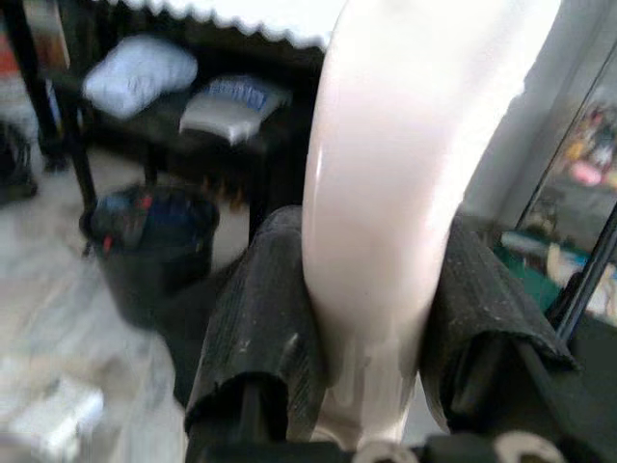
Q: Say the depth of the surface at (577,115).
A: approx. 95.0 cm
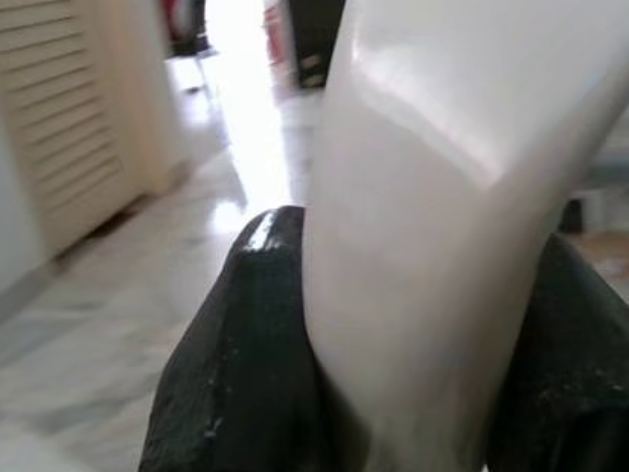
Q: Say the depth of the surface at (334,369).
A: approx. 6.1 cm
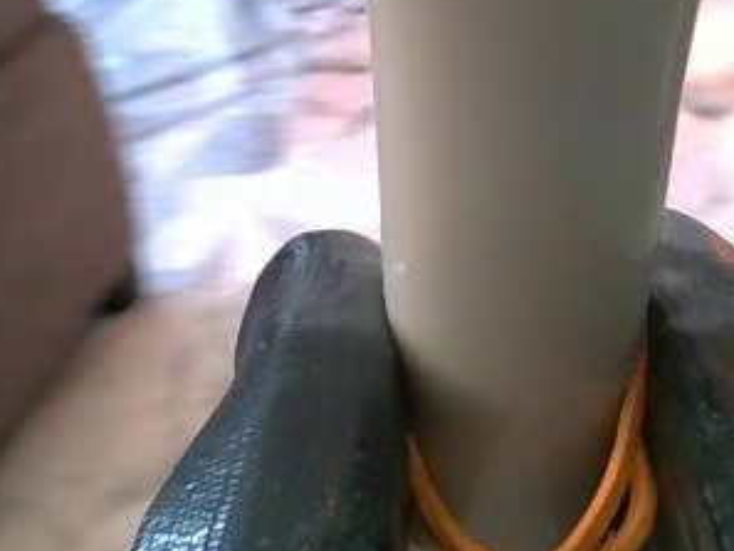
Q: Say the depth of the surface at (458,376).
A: approx. 7.4 cm
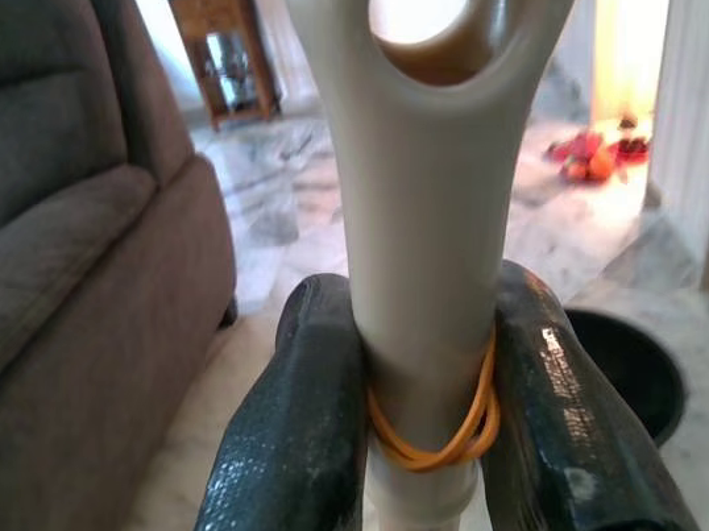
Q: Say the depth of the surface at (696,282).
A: approx. 119.1 cm
